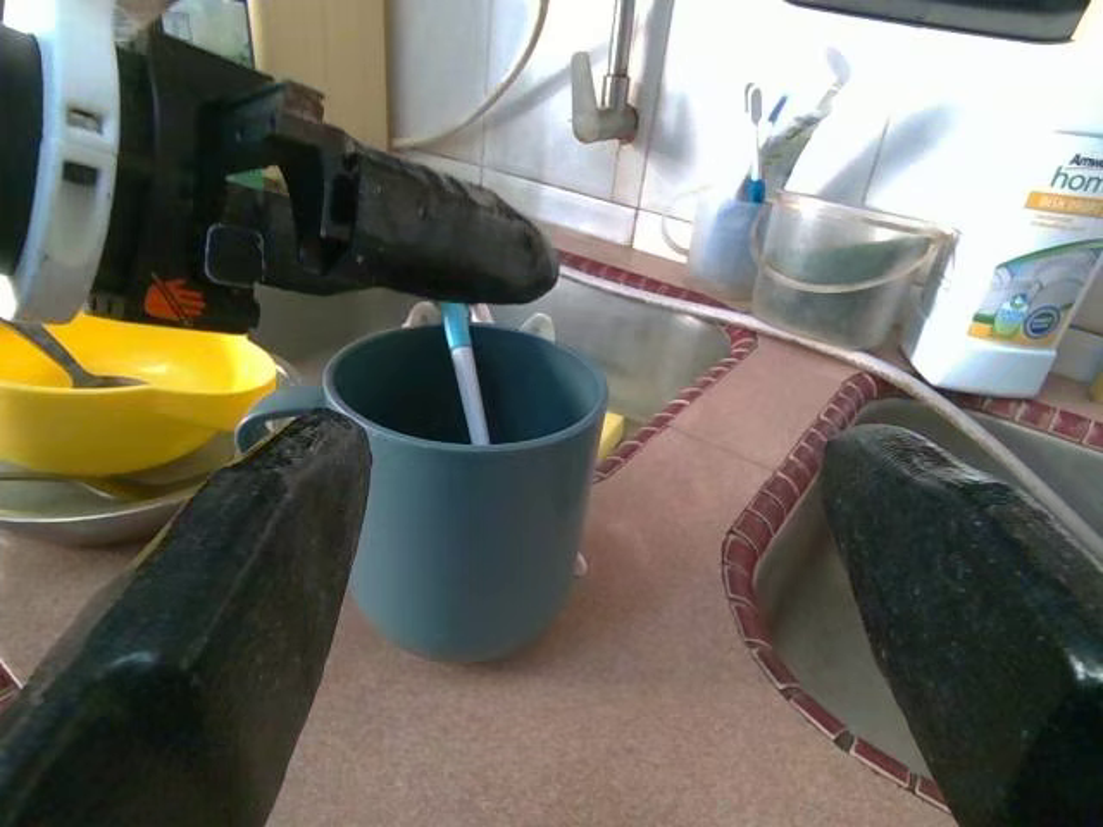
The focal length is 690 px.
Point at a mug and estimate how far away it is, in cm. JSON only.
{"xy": [473, 526], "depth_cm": 18.7}
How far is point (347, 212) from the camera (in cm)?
14.1
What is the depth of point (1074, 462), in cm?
43.6
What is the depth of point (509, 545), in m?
0.194
